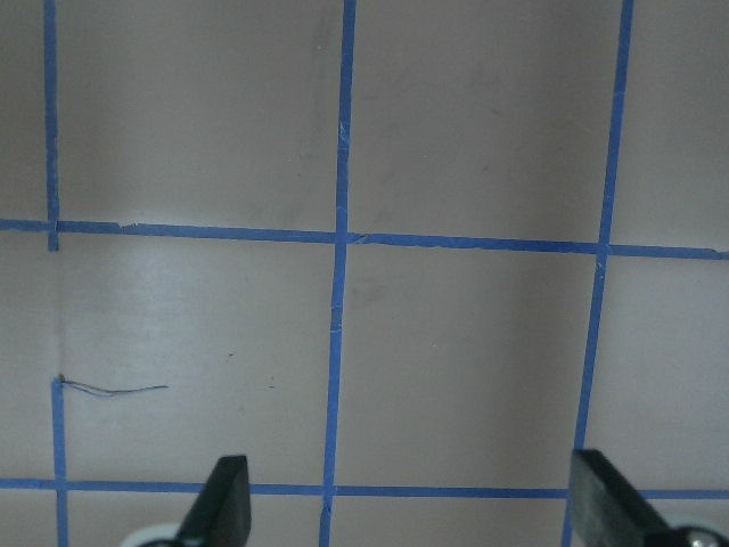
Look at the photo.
Figure out the three-component gripper-frame offset to the blue tape at [51, 199]. Round it. Say it as you would aloud.
Left by twenty-eight centimetres / up by nine centimetres / forward by thirty centimetres.
